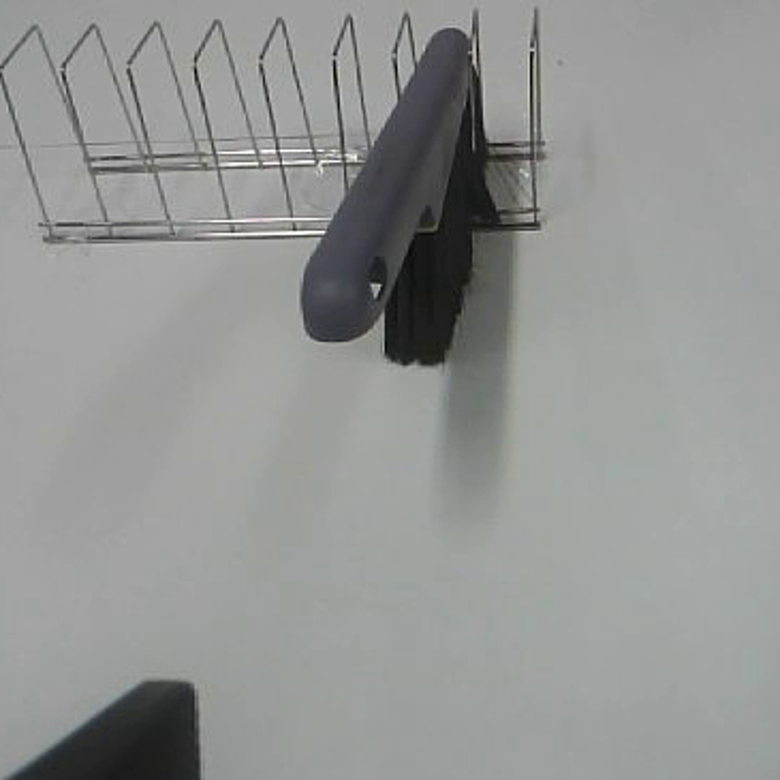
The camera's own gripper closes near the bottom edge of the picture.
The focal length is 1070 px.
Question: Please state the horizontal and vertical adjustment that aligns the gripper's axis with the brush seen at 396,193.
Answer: Left by 0.044 m, then up by 0.023 m.

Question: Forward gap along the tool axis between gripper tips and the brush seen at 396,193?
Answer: 0.364 m.

